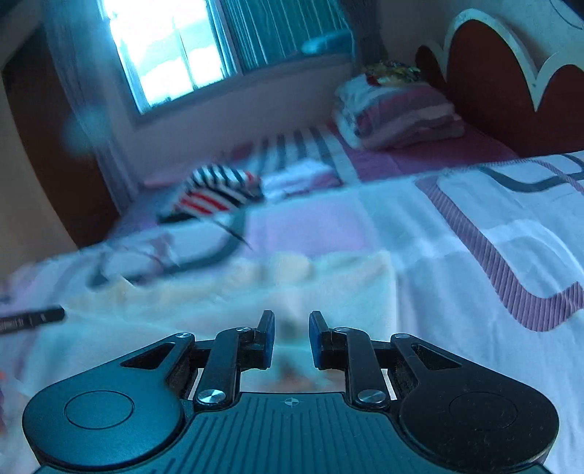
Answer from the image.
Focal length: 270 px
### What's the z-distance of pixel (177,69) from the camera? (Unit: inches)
58.5 inches

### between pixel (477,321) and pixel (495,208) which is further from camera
pixel (495,208)

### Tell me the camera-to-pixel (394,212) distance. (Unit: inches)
10.0 inches

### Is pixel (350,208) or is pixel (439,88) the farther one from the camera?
pixel (439,88)

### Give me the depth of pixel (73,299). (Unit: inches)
11.2 inches

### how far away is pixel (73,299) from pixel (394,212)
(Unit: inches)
16.4 inches

